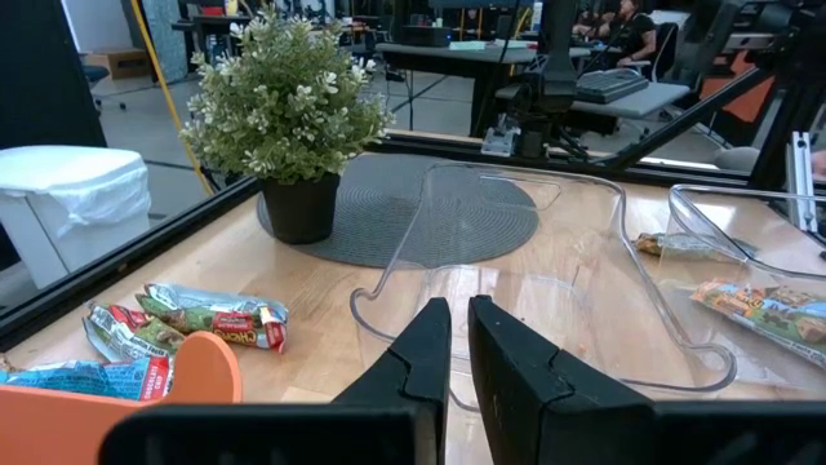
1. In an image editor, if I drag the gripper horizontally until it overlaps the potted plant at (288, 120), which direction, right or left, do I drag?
Left
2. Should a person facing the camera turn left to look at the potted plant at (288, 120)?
No
